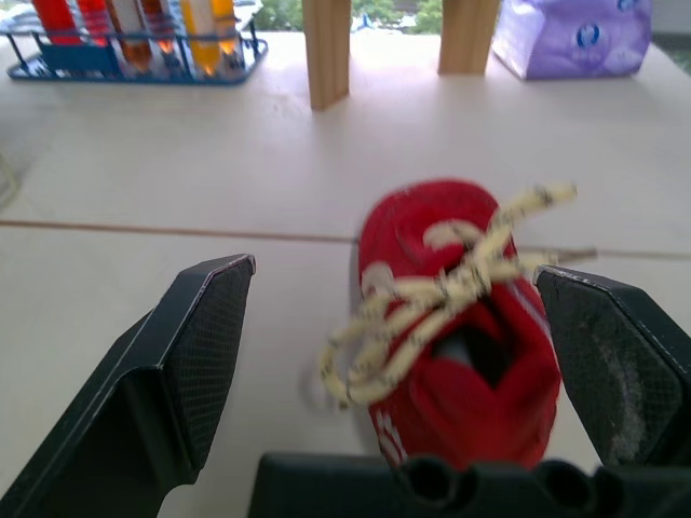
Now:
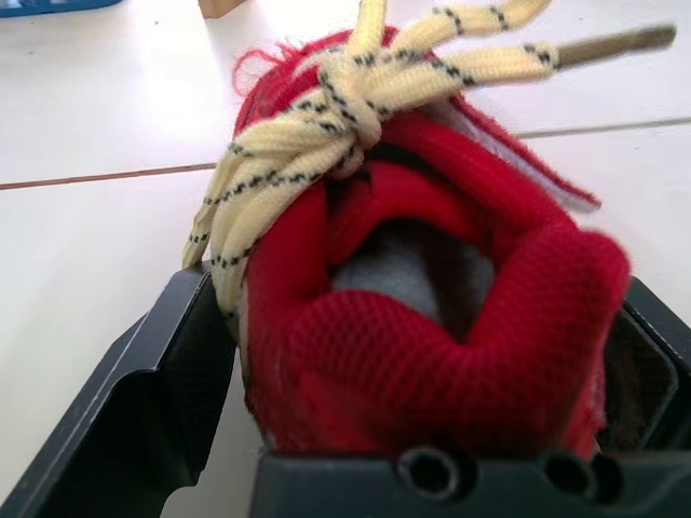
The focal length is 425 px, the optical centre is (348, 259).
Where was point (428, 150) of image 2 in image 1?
[503, 290]
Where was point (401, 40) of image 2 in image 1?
[495, 238]
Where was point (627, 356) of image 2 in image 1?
on the gripper
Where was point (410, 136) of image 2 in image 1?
[495, 282]
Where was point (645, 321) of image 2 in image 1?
on the gripper
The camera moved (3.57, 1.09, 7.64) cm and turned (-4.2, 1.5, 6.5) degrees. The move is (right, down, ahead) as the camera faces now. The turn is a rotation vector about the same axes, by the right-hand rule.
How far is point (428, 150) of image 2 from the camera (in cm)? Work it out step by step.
In image 1: (503, 290)
Lens distortion: small
Corrected for the turn = (503, 290) rotated by (4.2, -1.5, -6.5) degrees = (491, 242)
Disparity in y = 242 - 150 = 92 px
Pixels from centre = 242 - 259 = -17 px
Depth = (focal length * move down - pixels from centre * move ahead) / disparity = (425 * 1.09 - (-17) * 7.64) / 92 = (463.25 - (-129.88)) / 92 = 593.13 / 92 = 6.4 cm
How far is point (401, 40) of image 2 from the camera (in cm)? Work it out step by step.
In image 1: (495, 238)
Lens distortion: small
Corrected for the turn = (495, 238) rotated by (4.2, -1.5, -6.5) degrees = (479, 191)
Disparity in y = 191 - 40 = 151 px
Pixels from centre = 191 - 259 = -68 px
Depth = (focal length * move down - pixels from centre * move ahead) / disparity = (425 * 1.09 - (-68) * 7.64) / 151 = (463.25 - (-519.52)) / 151 = 982.77 / 151 = 6.5 cm
